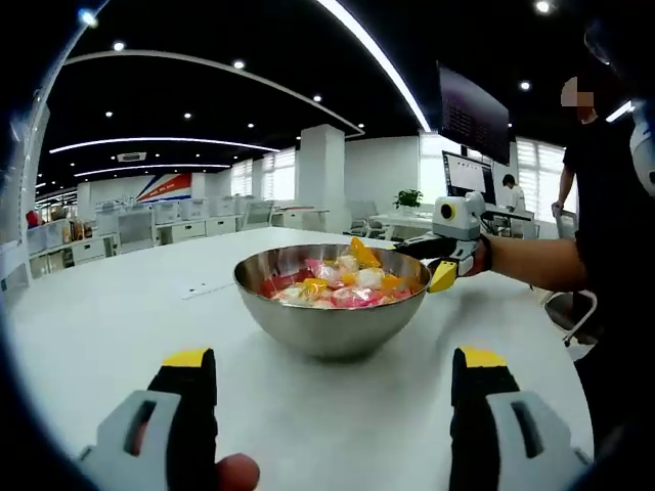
depth of the point at 231,176 (metres): 6.1
spatial distance the point at 427,166 to the steel bowl at 330,317 (metres): 5.0
more distant: the monitor at 470,174 or the steel bowl at 330,317: monitor
camera distance the point at 356,232 minus the point at 213,303 (metres): 3.2
the point at 254,340 depth (metres): 0.2
the point at 255,169 z distance from camera (metres): 6.0
